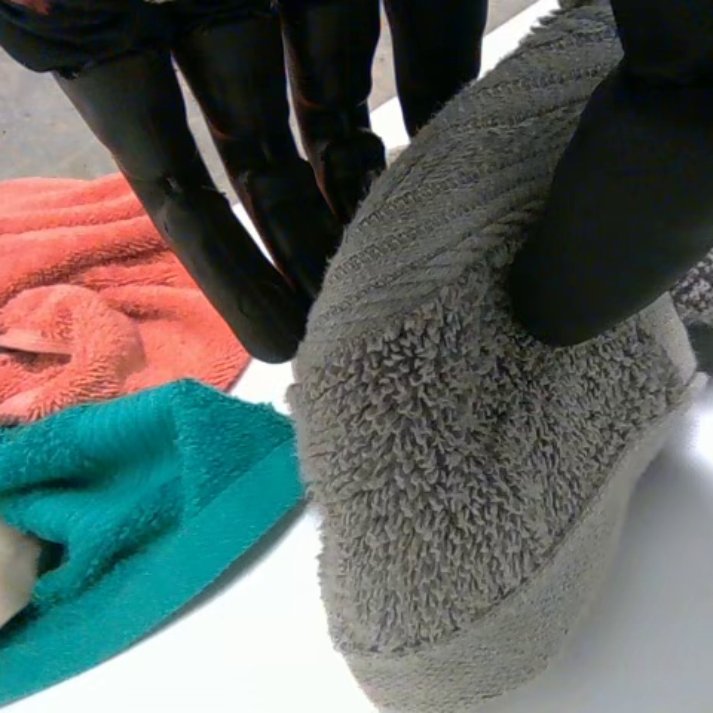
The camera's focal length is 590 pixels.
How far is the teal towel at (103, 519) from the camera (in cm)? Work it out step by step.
True span ≈ 8.5 cm
Edge pixels: (76, 407), (133, 642)
Span in the image = √((133 - 76)² + (642 - 407)²) = 242 px
Depth = focal length · true span / span in the image = 590 · 8.5 / 242 = 20.7 cm
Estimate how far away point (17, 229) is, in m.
0.285
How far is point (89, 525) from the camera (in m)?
0.203
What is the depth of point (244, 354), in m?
0.285
